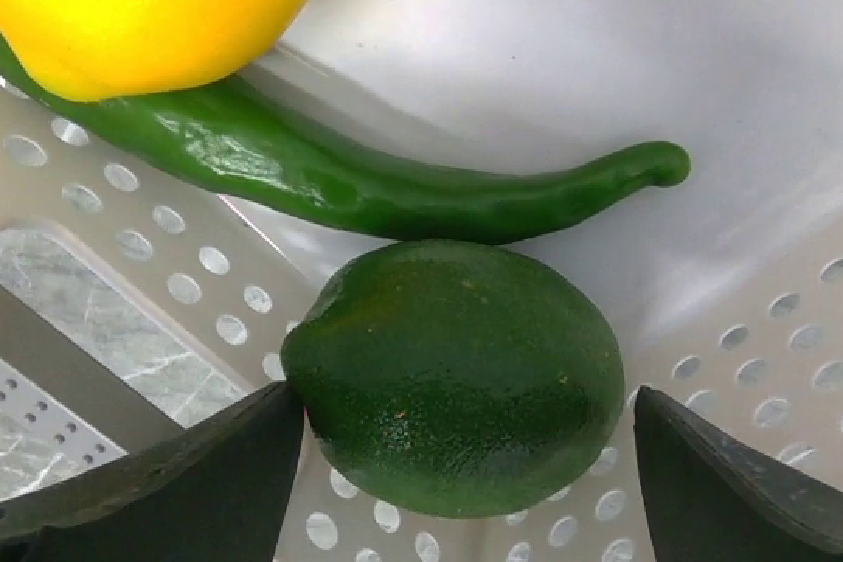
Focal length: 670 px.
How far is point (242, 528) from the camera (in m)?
0.114
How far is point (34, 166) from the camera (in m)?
0.141
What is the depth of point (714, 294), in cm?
19.4
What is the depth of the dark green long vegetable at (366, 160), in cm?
15.3
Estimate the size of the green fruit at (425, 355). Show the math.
Physical size ≈ 6.9 cm
Endpoints: (327, 282), (581, 472)
Size in the image = √((581 - 327)² + (472 - 282)²) = 317 px
